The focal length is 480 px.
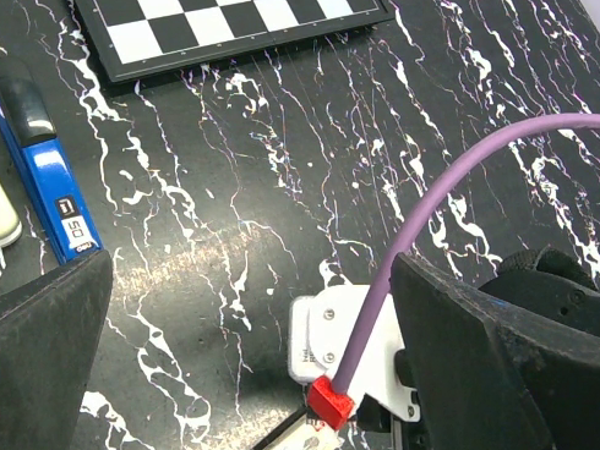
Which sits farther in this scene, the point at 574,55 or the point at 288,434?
the point at 574,55

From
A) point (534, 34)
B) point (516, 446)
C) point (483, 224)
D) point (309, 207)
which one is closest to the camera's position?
point (516, 446)

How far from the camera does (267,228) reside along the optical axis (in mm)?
412

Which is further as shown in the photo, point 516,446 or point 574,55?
point 574,55

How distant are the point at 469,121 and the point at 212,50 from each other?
0.303 meters

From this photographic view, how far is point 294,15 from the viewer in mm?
462

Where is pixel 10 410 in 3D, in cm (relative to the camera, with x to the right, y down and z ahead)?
(-5.4, 3.5, 8.6)

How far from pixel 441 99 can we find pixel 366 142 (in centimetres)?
12.3

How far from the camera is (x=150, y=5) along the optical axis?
15.68 inches

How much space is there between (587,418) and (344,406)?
0.145 meters

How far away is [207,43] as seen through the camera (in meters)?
0.412

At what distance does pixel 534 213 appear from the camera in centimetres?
55.2

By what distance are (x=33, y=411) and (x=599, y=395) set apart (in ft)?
0.325

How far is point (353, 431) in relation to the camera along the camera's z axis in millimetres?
395

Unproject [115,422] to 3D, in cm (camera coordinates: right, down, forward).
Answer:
(-12.7, 13.6, 32.4)

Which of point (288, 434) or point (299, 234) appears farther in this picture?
point (299, 234)

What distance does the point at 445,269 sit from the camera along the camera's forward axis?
18.84 inches

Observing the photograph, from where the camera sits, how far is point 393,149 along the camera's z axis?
49.4 cm

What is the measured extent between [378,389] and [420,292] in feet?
0.379

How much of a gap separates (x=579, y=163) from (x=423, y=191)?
24.9 cm

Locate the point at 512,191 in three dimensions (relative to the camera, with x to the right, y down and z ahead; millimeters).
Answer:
(233, -38, 548)

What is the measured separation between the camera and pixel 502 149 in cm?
55.9

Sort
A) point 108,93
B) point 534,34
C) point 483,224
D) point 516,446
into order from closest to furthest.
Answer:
point 516,446 < point 108,93 < point 483,224 < point 534,34
